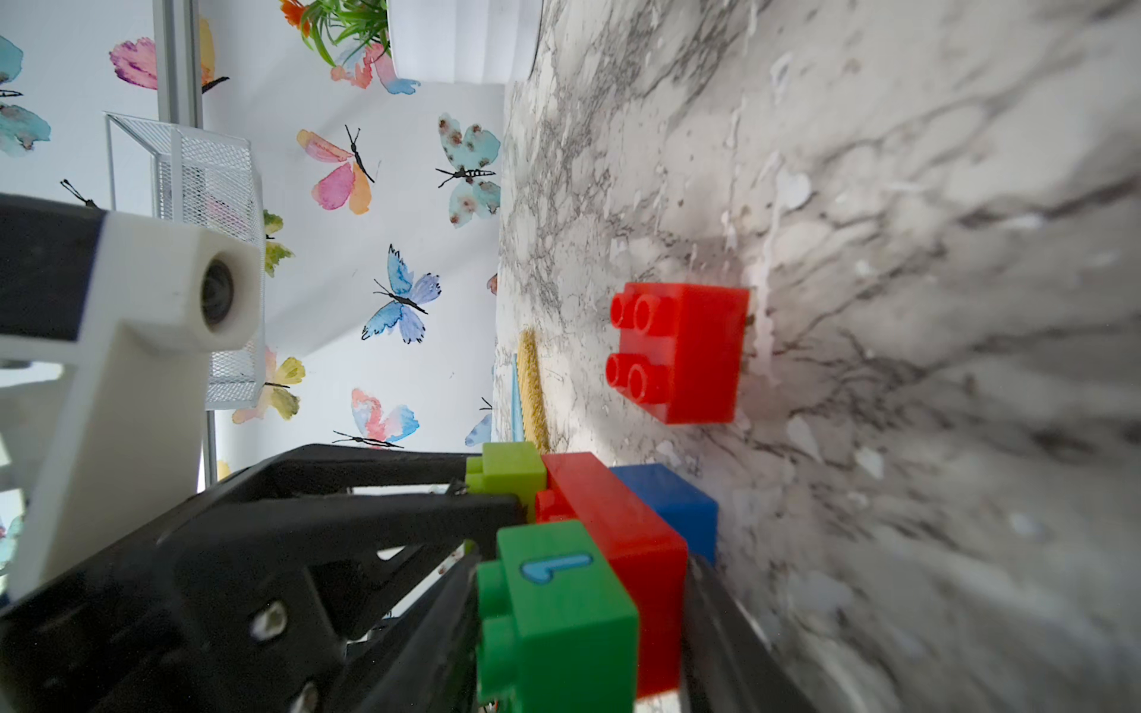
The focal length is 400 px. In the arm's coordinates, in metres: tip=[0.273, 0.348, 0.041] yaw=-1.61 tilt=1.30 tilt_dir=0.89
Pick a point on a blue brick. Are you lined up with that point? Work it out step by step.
Blue brick: at (683, 506)
Spot straight below the gripper: (575, 582)
Error right in the picture ≈ 0.002 m
Error up in the picture ≈ 0.015 m
Picture right, in the arm's axes = (cos(yaw), sin(yaw)) = (cos(-1.61), sin(-1.61)) = (-0.039, -0.999)
Picture up, in the arm's axes = (-sin(yaw), cos(yaw)) = (0.999, -0.039)
Move = error right × picture right + error up × picture up = 0.002 × (-0.039, -0.999) + 0.015 × (0.999, -0.039) = (0.015, -0.003) m
New position = tip + move = (0.273, 0.348) + (0.015, -0.003) = (0.288, 0.345) m
Distance to move = √(0.015² + (-0.003)²) = 0.015 m
Lined up (within 0.02 m)? 0.015 < 0.02, so yes
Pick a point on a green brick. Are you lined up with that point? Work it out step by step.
Green brick: at (556, 655)
Spot straight below the gripper: (575, 582)
Error right in the picture ≈ 0.032 m (measured parallel to the ground, though from here the point appears left of the landing spot)
Error up in the picture ≈ 0.003 m
Picture right, in the arm's axes = (cos(yaw), sin(yaw)) = (cos(-1.61), sin(-1.61)) = (-0.039, -0.999)
Picture up, in the arm's axes = (-sin(yaw), cos(yaw)) = (0.999, -0.039)
Move = error right × picture right + error up × picture up = 0.032 × (-0.039, -0.999) + 0.003 × (0.999, -0.039) = (0.002, -0.032) m
New position = tip + move = (0.273, 0.348) + (0.002, -0.032) = (0.275, 0.316) m
Distance to move = √(0.002² + (-0.032)²) = 0.032 m
Lined up (within 0.02 m)? 0.032 ≥ 0.02, so no
